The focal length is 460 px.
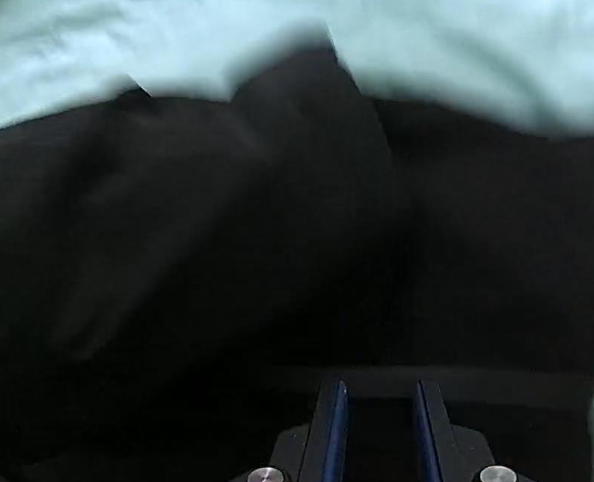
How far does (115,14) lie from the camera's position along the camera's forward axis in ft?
1.434

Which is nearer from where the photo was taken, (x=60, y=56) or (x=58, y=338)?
(x=58, y=338)

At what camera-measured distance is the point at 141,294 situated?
4.91 inches

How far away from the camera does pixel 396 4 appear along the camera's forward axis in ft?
1.029

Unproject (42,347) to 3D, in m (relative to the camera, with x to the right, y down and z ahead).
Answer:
(-0.078, 0.030, 0.122)

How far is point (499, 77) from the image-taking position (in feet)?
0.862

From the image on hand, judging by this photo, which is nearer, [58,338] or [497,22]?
[58,338]

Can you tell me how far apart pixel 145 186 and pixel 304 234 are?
1.95 inches

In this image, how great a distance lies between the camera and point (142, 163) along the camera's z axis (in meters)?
0.131

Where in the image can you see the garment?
[230, 240]

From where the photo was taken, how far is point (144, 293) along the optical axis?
0.409ft

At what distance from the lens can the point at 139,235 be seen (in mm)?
128

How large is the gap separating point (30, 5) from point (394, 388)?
779mm

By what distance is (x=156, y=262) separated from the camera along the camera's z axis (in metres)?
0.127

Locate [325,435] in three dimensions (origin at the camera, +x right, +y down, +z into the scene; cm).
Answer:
(0.5, 4.1, 9.1)

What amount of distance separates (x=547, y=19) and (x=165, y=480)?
36.7 centimetres

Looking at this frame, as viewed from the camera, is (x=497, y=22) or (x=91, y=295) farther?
(x=497, y=22)
